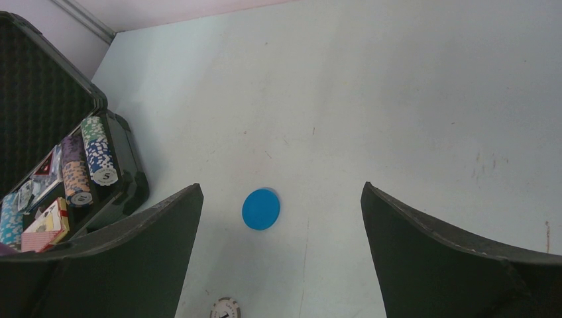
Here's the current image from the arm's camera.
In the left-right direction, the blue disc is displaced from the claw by 2.6 centimeters to the left.
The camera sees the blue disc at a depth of 34.9 centimeters.
